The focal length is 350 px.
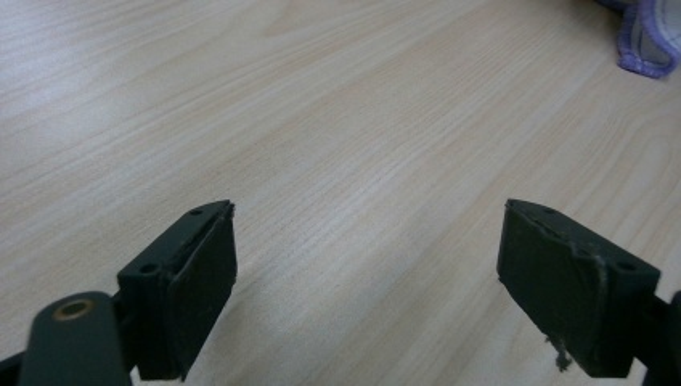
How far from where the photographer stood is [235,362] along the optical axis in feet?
0.323

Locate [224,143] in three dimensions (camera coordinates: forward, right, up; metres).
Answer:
(0.140, -0.047, 0.020)

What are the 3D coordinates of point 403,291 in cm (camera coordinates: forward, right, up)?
(11.6, 2.1, -3.3)

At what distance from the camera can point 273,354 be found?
3.98 inches

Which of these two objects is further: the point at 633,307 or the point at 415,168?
the point at 415,168

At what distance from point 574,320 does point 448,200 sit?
75mm

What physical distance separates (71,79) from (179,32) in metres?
0.053

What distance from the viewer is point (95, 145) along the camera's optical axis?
0.132 meters

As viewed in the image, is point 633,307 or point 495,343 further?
point 495,343

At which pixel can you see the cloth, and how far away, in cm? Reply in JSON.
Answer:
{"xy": [648, 41], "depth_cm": 20.3}

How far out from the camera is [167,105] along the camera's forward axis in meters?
0.147

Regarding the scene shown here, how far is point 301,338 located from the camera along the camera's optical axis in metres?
0.104

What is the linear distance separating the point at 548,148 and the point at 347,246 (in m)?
0.110

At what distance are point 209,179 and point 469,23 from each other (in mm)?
182

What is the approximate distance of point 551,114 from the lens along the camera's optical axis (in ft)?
0.577

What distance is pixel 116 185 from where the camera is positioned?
124 millimetres

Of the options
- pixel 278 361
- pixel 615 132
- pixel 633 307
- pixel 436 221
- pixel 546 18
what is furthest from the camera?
pixel 546 18

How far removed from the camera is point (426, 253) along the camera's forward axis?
0.125m
